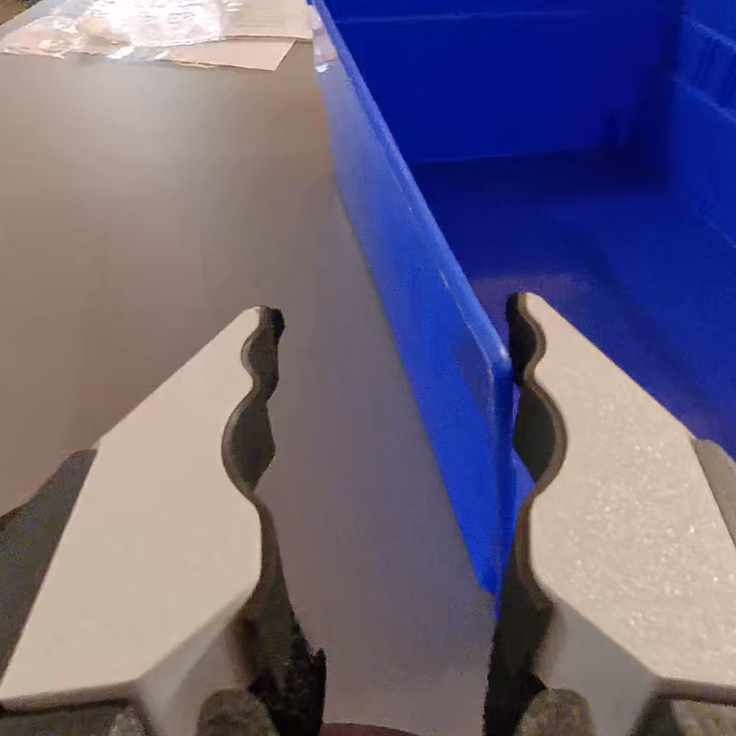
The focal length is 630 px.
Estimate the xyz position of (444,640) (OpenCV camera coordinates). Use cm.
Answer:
(2.2, 7.7, 17.8)

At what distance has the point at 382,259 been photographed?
24.0 cm

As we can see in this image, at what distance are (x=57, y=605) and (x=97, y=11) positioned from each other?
63.2 centimetres

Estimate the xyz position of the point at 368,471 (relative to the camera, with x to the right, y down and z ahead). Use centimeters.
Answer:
(0.1, 3.6, 22.0)

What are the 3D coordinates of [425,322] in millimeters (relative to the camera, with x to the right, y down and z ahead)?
(17, -13, 181)

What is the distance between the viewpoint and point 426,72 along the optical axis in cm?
34.0

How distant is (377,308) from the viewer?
282 millimetres

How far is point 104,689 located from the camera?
6.3 centimetres

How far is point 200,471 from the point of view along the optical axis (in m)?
0.09

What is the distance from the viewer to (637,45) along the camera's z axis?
34.6 cm

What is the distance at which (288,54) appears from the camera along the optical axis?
503mm

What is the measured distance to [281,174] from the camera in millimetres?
368

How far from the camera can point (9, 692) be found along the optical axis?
0.06 meters
